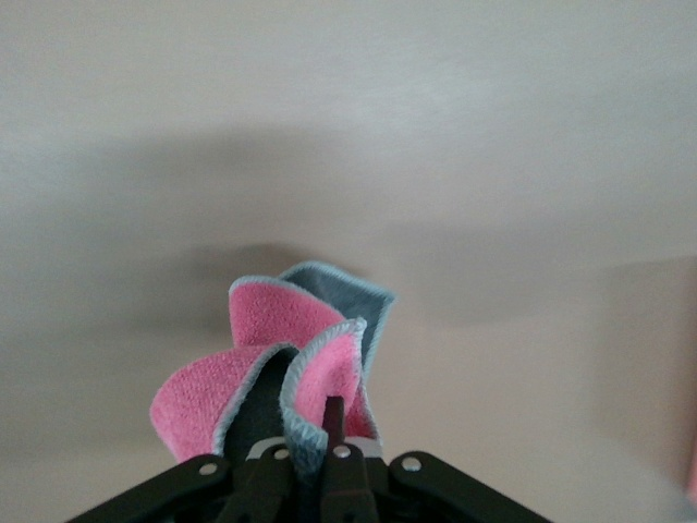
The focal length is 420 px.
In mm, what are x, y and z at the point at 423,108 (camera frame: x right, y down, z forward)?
(56, -121, 328)

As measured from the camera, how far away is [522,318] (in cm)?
39.0

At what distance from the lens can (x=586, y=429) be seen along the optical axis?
435mm

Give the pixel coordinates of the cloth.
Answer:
(285, 359)

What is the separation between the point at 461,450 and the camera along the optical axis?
1.407ft

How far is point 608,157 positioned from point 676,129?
0.198ft

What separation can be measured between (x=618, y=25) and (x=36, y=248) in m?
0.488

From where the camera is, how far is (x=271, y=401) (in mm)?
159

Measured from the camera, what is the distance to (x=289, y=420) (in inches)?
4.68

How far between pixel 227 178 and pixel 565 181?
280mm

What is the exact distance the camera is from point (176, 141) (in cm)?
31.9

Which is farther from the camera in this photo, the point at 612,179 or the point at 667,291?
the point at 667,291

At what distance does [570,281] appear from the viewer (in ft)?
1.256

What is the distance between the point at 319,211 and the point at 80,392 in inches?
10.59

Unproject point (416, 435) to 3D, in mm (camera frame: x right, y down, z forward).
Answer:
(65, 171, 418)

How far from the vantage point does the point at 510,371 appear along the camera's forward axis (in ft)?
1.332

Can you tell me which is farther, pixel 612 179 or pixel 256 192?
pixel 612 179
